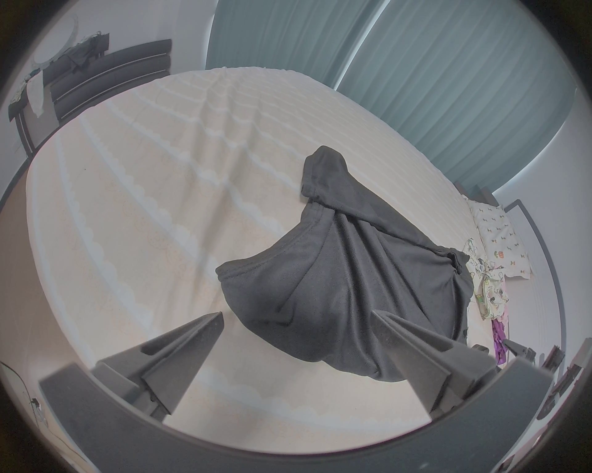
Can you tell how far the spot at pixel <383, 318> is from the camera?
(A) 42 mm (B) 23 mm (C) 138 mm (D) 76 mm
(D) 76 mm
Tell me the distance between the camera and the spot at pixel <160, 215>.
(A) 300 mm (B) 135 mm (C) 201 mm (D) 90 mm
(B) 135 mm
Depth reading at the spot at pixel <414, 179>?
(A) 462 mm (B) 670 mm
(A) 462 mm
